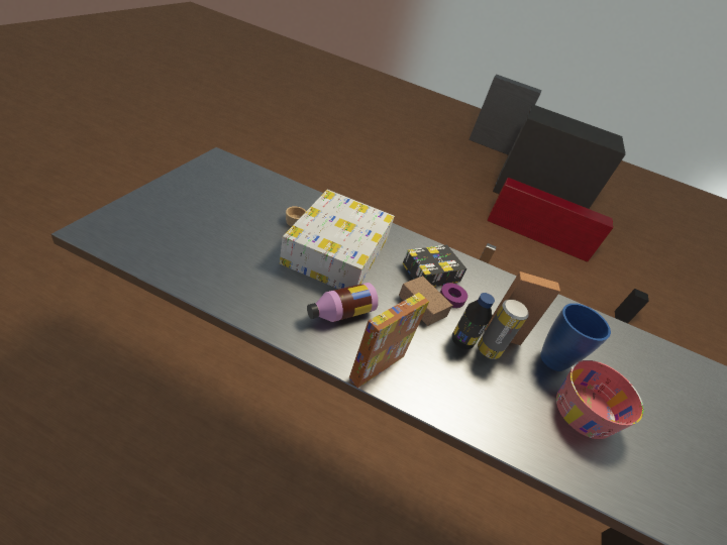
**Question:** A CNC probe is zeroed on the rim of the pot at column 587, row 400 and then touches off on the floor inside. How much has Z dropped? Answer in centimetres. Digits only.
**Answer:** 6.7

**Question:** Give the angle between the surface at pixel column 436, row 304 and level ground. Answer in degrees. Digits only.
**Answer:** 0

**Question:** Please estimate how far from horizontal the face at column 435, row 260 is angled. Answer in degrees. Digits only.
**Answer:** 0

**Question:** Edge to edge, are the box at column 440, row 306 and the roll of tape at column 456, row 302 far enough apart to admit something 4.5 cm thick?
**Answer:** No

